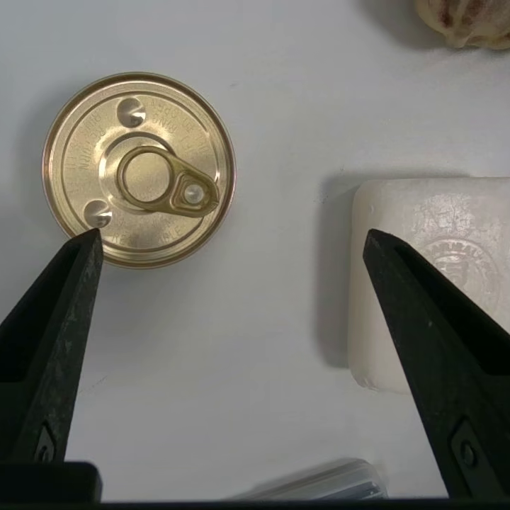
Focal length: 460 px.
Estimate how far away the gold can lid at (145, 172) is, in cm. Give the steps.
Real size ~ 6.7 cm
Edges: (59, 115), (221, 223)
Apparent size = sqrt((221 - 59)**2 + (223 - 115)**2) = 195 px
Depth = focal length * real size / apparent size = 460 * 6.7 / 195 = 15.8 cm
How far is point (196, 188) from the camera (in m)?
0.159
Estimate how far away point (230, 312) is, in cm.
20.3
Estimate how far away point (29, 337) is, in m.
0.086
